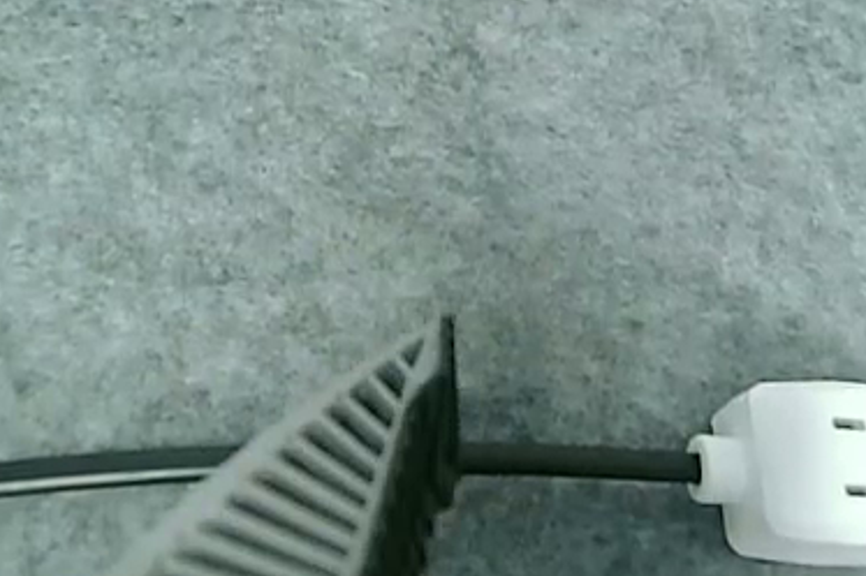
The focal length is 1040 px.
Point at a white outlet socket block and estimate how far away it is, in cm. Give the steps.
Pixel: (816, 477)
Endpoints: (813, 382), (813, 565)
Size in pixels = 565 - 382 = 183 px
Physical size ~ 3.1 cm
Distance from the camera = focal length * physical size / size in pixels = 1040 * 3.1 / 183 = 17.6 cm
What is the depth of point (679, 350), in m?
0.21
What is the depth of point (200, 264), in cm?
18.4
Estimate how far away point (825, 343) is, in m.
0.22
